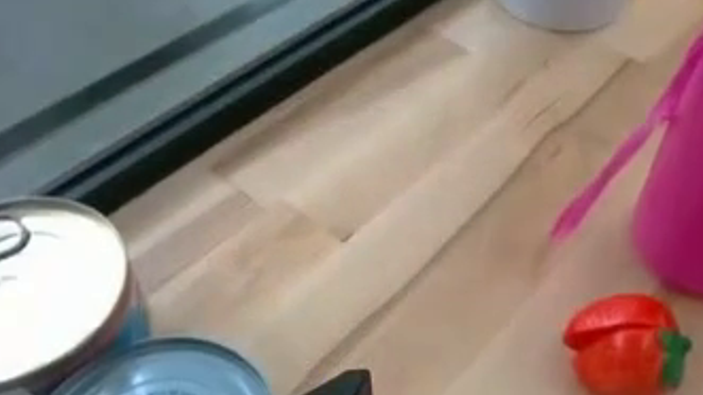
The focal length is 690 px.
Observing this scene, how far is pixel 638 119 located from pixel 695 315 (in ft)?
0.451

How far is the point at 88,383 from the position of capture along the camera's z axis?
26.1cm

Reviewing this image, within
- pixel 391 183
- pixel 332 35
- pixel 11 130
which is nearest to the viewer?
pixel 391 183

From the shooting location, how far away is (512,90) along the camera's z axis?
0.412m

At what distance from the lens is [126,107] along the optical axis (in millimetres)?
1697

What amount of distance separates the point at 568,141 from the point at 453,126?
0.215 ft

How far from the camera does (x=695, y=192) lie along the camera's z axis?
0.886 ft

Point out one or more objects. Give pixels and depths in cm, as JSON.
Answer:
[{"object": "small red plastic tomato", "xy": [623, 347], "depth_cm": 25.1}]

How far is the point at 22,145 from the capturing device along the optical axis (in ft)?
5.322

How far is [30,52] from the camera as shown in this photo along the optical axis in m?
1.832

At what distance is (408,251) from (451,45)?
0.545 feet

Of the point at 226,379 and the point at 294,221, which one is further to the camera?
the point at 294,221

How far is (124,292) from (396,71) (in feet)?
0.718

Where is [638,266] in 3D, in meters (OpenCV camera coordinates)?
(0.141, 0.033, 0.320)

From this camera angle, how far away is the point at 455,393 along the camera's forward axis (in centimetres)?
28.1

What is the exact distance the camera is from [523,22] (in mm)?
458

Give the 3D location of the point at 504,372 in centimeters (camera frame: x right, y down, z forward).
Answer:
(6.6, 7.6, 28.7)

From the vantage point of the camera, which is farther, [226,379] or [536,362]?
[536,362]
